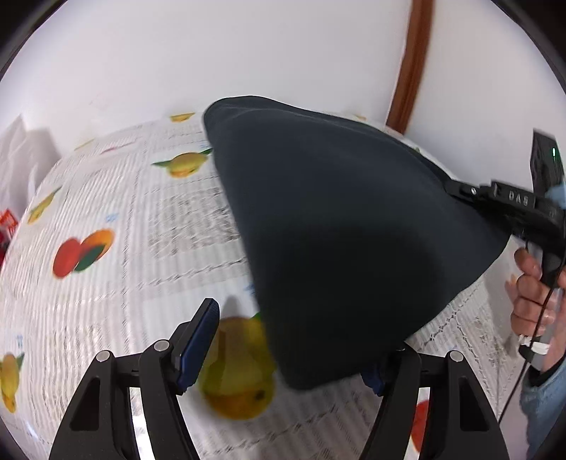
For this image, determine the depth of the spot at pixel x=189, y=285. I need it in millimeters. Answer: About 135mm
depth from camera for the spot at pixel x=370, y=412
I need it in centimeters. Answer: About 8.8cm
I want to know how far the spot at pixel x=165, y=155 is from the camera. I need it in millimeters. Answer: About 253mm
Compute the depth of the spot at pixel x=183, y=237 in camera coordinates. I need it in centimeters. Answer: About 16.2cm
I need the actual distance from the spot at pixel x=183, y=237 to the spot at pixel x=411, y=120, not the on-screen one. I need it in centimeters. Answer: About 76.2cm
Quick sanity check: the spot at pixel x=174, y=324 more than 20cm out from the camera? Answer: No
